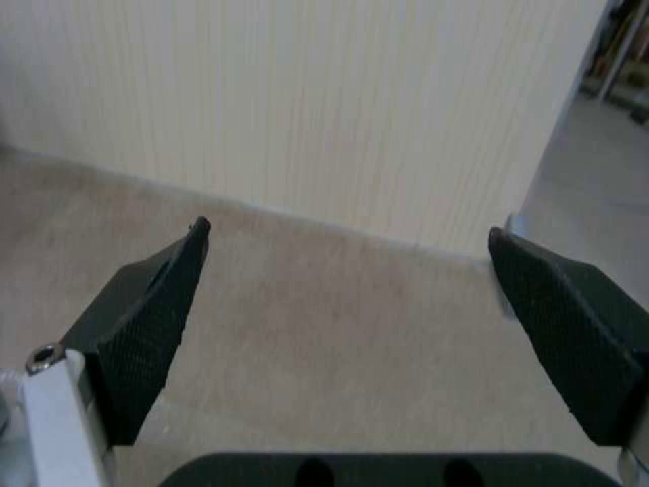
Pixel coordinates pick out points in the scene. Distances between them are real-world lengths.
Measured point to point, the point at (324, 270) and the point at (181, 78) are 42.0cm apart.
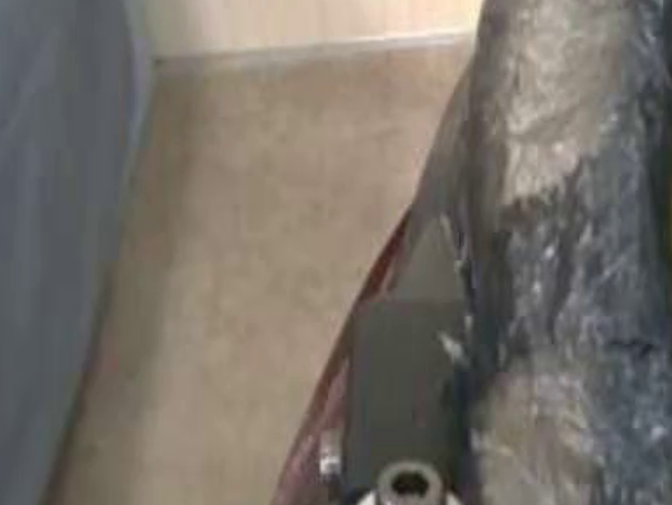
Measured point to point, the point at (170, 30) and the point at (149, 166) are 13.1cm apart.
